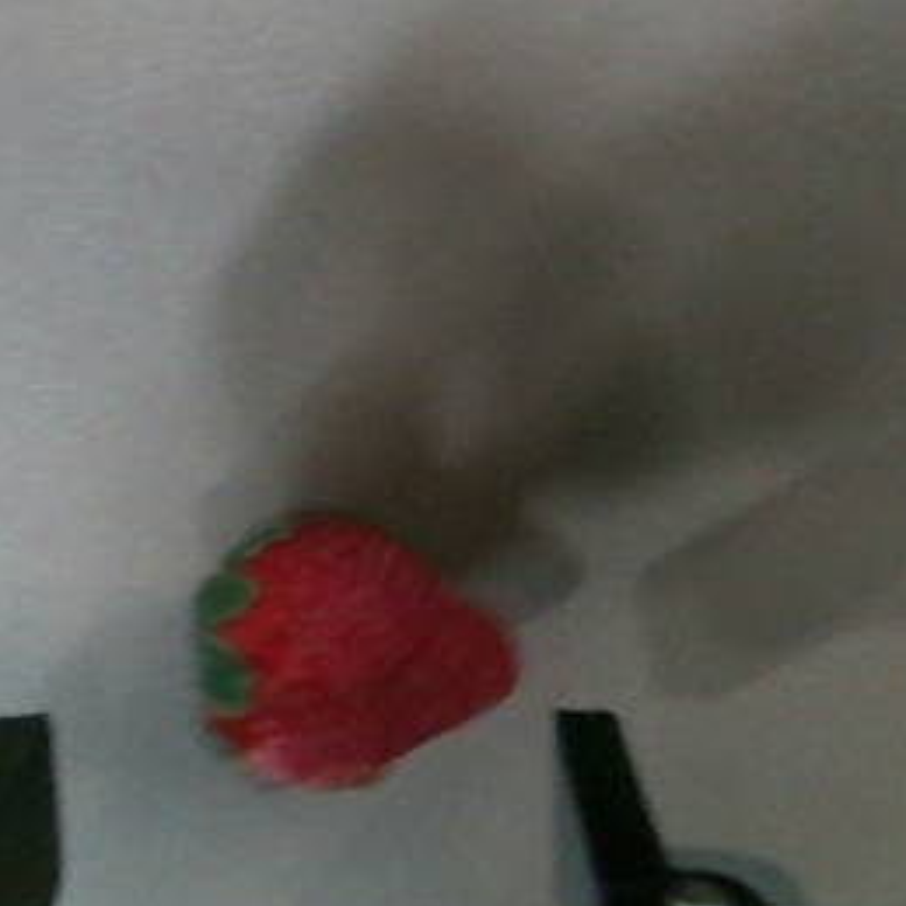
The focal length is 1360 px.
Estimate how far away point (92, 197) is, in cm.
17.0
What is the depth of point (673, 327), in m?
0.158
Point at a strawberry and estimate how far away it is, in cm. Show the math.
Position in the image: (355, 652)
Edge pixels: (206, 725), (439, 581)
Span in pixels = √((439 - 206)² + (725 - 581)²) = 274 px
True span ≈ 3.3 cm
Depth = focal length · true span / span in pixels = 1360 · 3.3 / 274 = 16.4 cm
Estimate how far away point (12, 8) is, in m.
0.161
